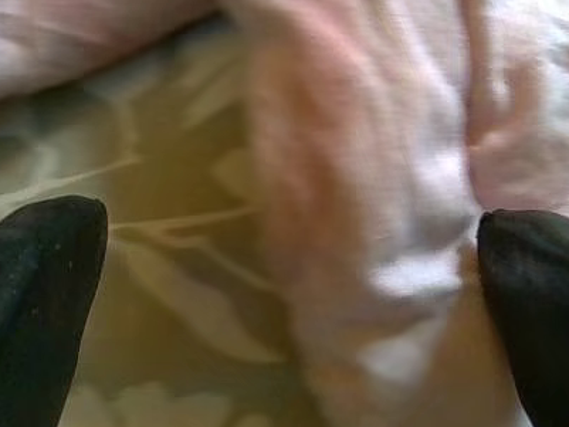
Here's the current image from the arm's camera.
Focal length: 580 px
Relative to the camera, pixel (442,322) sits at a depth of 3.8 in.
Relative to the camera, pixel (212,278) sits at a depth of 5.1 in.
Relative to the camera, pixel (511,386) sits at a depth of 3.8 in.
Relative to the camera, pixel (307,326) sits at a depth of 3.7 in.
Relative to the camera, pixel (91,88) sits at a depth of 5.3 in.
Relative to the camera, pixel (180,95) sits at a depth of 5.3 in.
